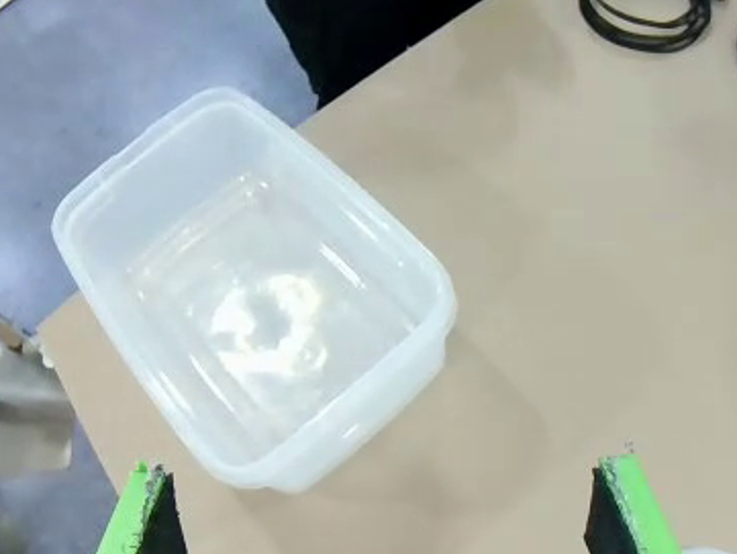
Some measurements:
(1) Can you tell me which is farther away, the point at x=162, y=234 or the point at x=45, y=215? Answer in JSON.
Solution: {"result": "point at x=45, y=215"}
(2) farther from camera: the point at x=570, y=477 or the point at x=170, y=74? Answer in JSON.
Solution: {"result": "point at x=170, y=74"}
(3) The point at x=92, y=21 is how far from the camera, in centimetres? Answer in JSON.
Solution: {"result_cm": 263.1}
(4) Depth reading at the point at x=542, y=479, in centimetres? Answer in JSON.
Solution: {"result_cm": 52.2}
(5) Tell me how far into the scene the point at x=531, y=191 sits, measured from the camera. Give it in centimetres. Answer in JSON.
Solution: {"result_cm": 65.3}
